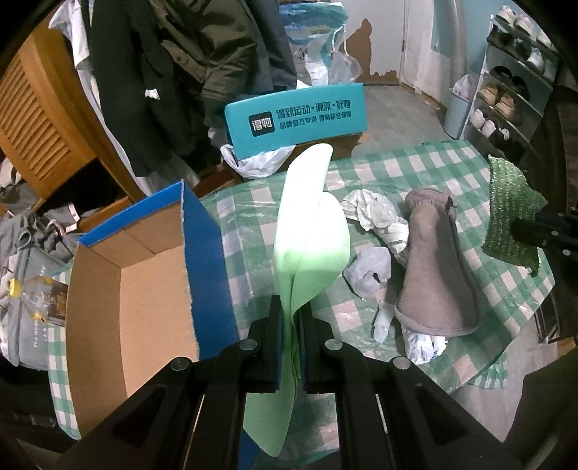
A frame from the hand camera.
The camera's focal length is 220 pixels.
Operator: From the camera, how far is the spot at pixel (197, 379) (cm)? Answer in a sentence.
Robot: The spot at pixel (197, 379) sits 6.3 centimetres from the camera.
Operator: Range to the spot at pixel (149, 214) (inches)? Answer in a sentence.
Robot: The distance from the camera to the spot at pixel (149, 214) is 9.7 inches.
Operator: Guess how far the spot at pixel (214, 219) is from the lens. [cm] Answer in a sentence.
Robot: The camera sees the spot at pixel (214, 219) at a depth of 33.1 centimetres.
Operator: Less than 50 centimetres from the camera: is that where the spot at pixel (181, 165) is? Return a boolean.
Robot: False
